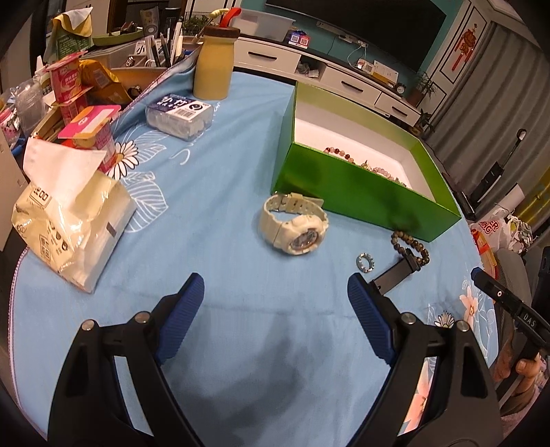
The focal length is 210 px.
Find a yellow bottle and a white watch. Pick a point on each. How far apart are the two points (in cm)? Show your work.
Yellow bottle: at (215, 64), depth ≈ 27.6 cm
White watch: at (300, 235), depth ≈ 17.4 cm
Difference across the image ≈ 29.9 cm
Depth difference = 27.6 − 17.4 = 10.2 cm
Distance = √(difference across the image² + depth difference²) = √(29.9² + 10.2²) = 31.6 cm
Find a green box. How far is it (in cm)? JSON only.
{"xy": [318, 118], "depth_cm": 35.1}
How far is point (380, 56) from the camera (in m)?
1.478
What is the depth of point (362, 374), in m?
0.145
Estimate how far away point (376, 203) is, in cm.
22.5
